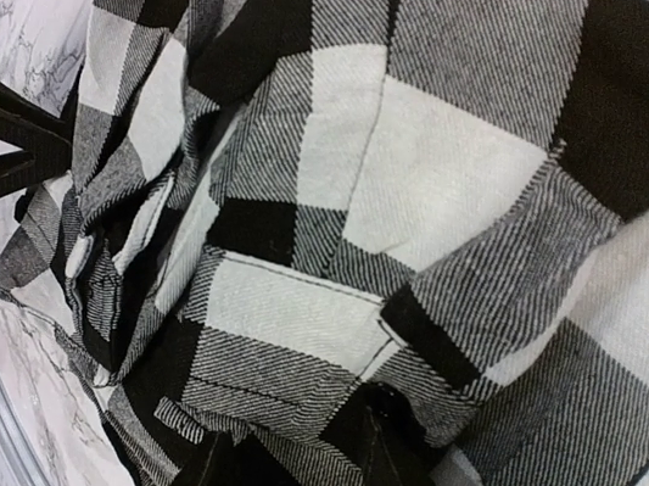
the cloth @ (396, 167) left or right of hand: right
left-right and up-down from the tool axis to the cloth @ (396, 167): 0.8in right; 2.5in up
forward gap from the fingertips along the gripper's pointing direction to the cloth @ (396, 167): 0.8in
